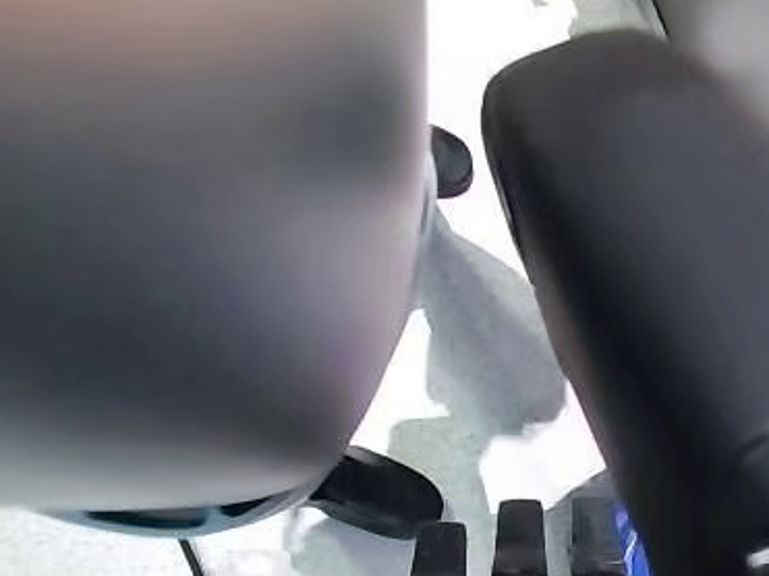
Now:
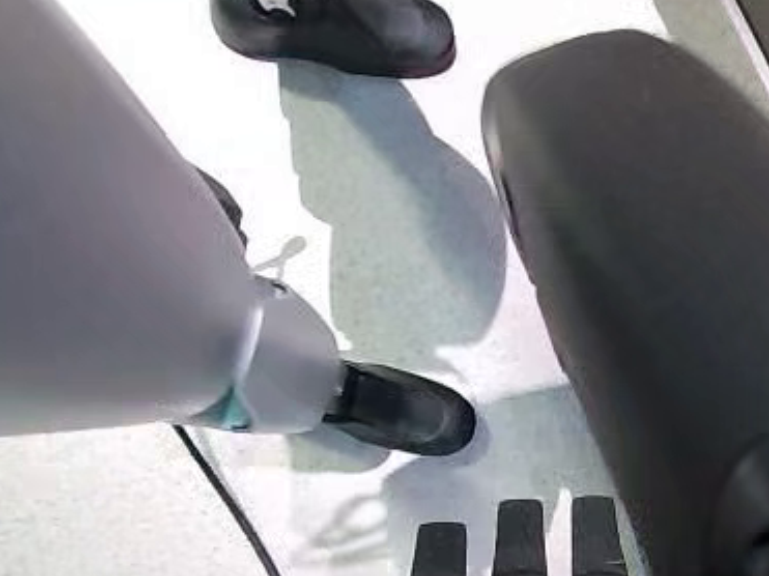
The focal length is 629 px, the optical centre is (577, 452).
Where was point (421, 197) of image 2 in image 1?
[421, 300]
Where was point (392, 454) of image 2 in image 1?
[357, 532]
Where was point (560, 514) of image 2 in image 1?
out of view
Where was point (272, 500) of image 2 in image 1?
[233, 564]
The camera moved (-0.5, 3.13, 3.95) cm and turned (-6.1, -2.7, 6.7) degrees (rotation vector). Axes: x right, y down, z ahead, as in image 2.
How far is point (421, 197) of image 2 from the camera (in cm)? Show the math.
Same point in image 1: (421, 300)
Lens distortion: small
Without the rotation = (421, 300) rotated by (6.1, 2.7, -6.7) degrees = (427, 247)
Parallax in y = 247 − 197 = 50 px
Pixels from centre = 247 − 452 = -205 px
Depth = (focal length × move down − pixels from centre × move ahead) ÷ parallax = (629 × 3.13 − (-205) × 3.95) ÷ 50 = (1968.77 − (-809.75)) ÷ 50 = 2778.52 ÷ 50 = 55.6 cm
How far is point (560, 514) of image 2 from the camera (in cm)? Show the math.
Same point in image 1: out of view, so can't triangulate
Depth ≈ 58.8 cm
